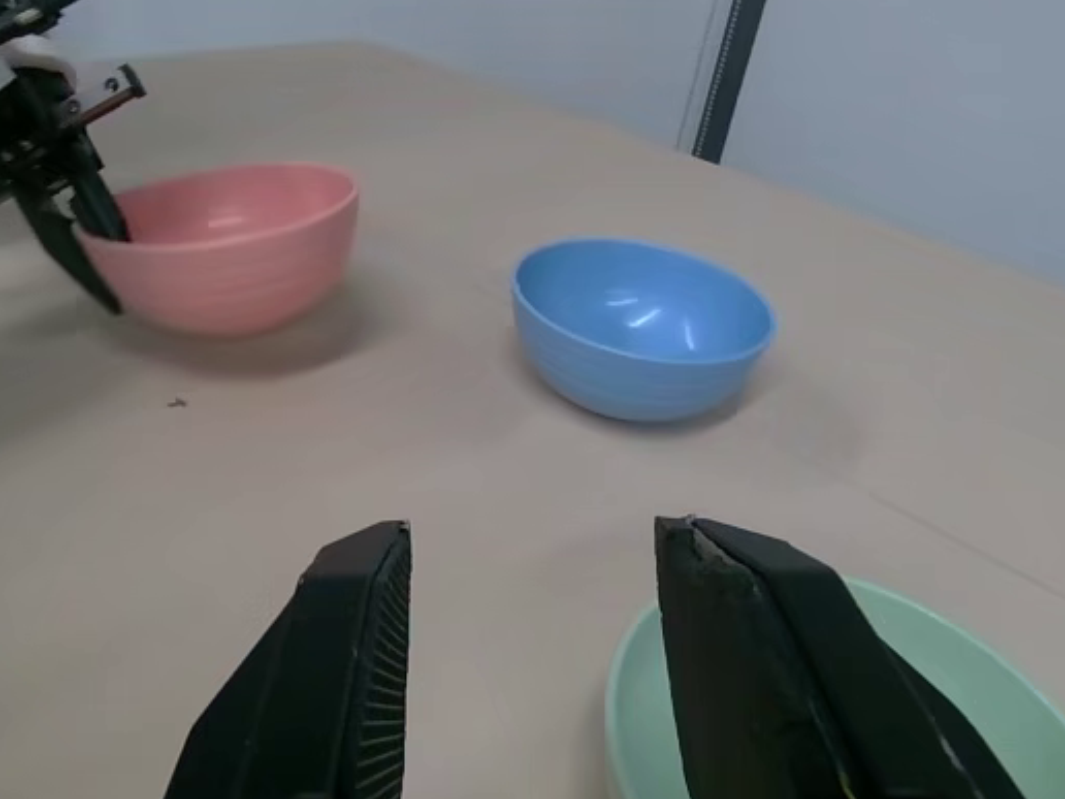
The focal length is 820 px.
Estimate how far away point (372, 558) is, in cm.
8.2
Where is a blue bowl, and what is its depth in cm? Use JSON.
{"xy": [642, 331], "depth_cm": 44.9}
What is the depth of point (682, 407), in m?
0.38
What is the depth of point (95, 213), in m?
0.37
